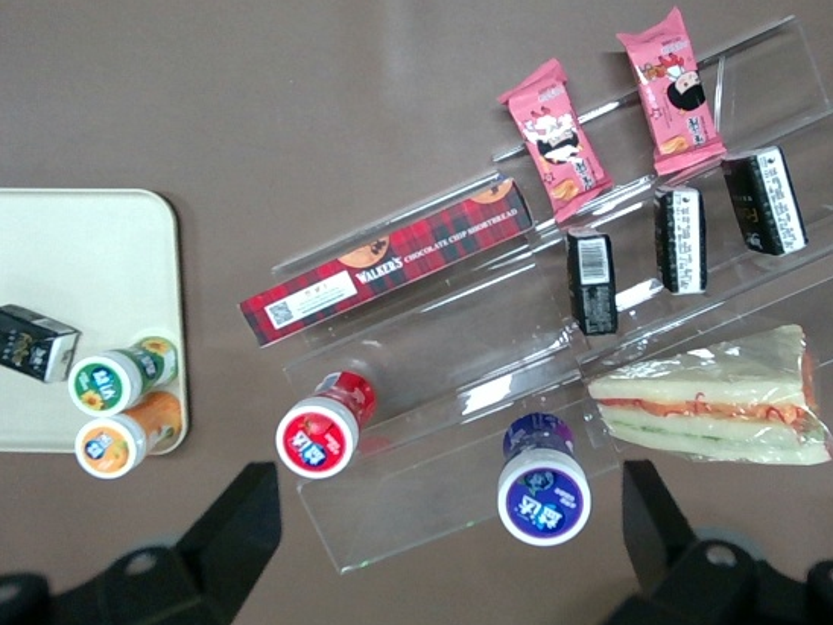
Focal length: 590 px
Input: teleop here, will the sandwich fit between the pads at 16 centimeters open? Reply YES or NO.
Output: YES
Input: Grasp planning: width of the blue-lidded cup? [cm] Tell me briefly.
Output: My estimate is 4.9 centimeters.
